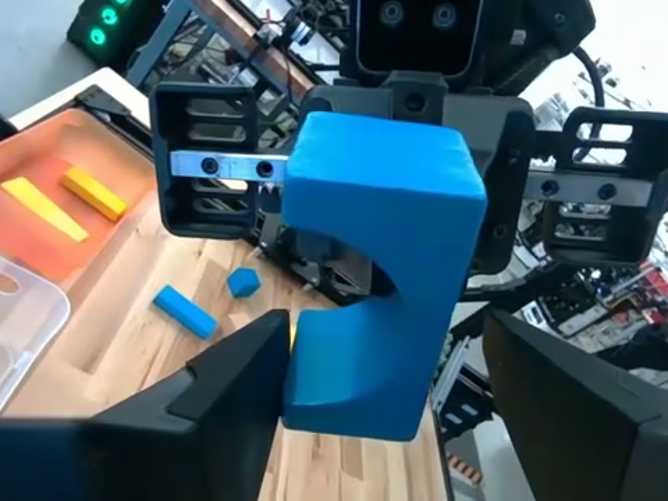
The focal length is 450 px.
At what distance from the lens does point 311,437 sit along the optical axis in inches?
22.09

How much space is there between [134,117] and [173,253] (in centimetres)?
24.7

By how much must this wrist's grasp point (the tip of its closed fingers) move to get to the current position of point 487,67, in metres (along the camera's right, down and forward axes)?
(0.050, -0.097, 0.078)

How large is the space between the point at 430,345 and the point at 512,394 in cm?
2.1

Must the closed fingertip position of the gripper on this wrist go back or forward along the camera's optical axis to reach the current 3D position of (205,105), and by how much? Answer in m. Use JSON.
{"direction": "forward", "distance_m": 0.049}

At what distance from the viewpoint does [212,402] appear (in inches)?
2.46

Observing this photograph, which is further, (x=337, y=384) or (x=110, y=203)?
(x=110, y=203)

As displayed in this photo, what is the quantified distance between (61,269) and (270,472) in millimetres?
300

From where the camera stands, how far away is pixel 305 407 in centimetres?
9.6

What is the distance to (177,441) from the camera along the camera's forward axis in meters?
0.05

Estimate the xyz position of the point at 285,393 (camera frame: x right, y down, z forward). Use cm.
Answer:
(-1.0, 3.1, 9.8)

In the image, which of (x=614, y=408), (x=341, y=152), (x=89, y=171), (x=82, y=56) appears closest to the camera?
(x=614, y=408)

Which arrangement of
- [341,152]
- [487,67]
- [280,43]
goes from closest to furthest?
1. [341,152]
2. [487,67]
3. [280,43]

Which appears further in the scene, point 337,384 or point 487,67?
point 487,67

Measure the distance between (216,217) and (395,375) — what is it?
104mm

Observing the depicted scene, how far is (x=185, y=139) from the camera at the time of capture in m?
0.16

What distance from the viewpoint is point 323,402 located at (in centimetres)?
9.5

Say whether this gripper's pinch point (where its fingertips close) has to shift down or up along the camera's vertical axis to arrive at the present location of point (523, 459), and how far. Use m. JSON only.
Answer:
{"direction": "down", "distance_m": 0.021}

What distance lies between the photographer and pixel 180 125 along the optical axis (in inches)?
6.18

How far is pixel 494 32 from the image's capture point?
176 millimetres

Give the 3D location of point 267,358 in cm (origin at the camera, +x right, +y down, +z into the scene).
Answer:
(-1.2, 2.0, 8.5)

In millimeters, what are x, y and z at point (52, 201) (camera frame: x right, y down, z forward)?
(-311, -55, 509)

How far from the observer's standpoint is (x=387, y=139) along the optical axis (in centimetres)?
8.9

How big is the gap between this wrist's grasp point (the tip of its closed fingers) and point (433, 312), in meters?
0.03

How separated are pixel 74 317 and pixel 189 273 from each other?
0.17 meters

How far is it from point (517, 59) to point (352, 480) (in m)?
0.53

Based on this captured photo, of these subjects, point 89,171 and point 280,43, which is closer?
point 89,171
